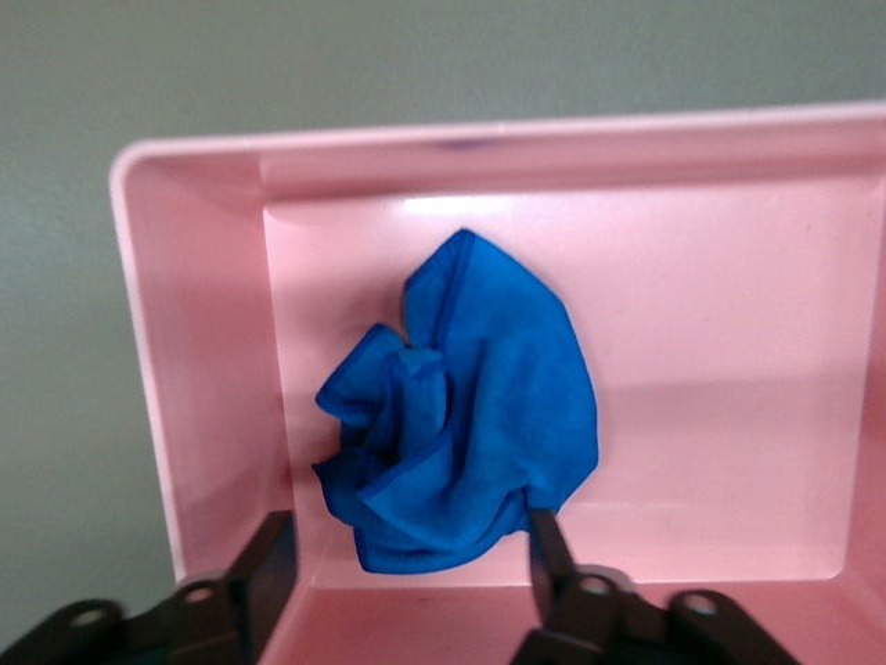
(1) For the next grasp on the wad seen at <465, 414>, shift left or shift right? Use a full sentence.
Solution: Measured against the claw, the wad seen at <465, 414> lies right.
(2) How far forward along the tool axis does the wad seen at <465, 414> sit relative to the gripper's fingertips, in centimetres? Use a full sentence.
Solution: In the pointing direction, the distance still to close between the jaws and the wad seen at <465, 414> is 9.1 cm.
